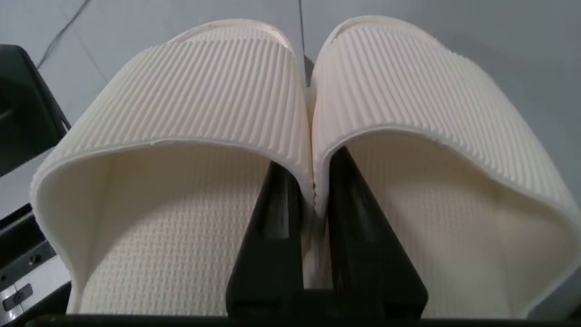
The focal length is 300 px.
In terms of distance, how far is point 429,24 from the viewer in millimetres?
385

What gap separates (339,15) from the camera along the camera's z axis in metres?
0.519

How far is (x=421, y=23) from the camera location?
391 millimetres
